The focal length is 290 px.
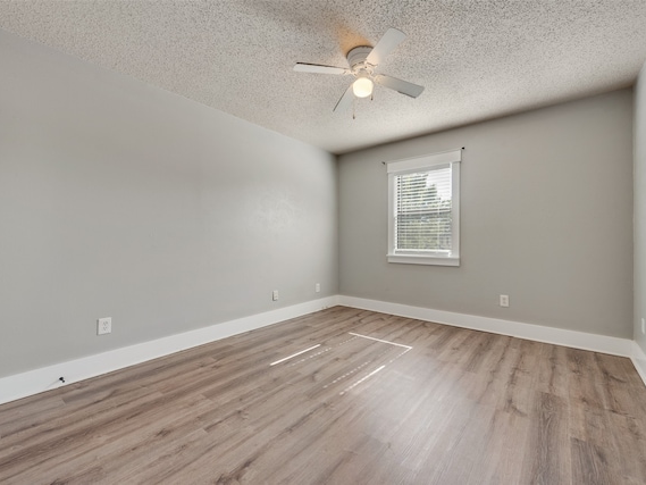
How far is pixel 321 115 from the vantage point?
323cm

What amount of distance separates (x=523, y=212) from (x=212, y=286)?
3.44 m

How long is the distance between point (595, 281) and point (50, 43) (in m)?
4.91

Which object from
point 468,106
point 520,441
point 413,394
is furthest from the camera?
point 468,106

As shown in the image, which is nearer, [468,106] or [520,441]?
[520,441]

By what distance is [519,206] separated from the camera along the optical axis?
3070 mm

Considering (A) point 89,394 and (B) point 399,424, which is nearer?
(B) point 399,424

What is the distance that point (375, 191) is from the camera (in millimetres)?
4327

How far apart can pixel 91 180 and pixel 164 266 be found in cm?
88

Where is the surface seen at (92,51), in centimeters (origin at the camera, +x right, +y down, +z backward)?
(-170, -141, -226)

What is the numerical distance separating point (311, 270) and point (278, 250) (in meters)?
0.70

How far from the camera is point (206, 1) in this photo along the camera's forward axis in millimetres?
1737

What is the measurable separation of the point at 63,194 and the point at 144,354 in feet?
4.71

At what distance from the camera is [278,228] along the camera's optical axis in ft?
12.7

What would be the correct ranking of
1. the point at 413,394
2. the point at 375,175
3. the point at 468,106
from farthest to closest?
the point at 375,175 → the point at 468,106 → the point at 413,394

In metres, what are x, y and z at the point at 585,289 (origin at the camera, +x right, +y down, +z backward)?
(2.57, 0.46, -2.70)

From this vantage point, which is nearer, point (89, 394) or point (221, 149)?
point (89, 394)

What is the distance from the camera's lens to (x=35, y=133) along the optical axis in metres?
2.17

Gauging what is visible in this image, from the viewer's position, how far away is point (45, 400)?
205 centimetres

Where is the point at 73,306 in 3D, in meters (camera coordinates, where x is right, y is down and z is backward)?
(-1.87, 0.48, -2.31)

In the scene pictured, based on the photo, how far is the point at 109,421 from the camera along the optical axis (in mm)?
1796

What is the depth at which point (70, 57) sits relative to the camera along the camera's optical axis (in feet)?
7.61

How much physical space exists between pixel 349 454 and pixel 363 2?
2479 millimetres
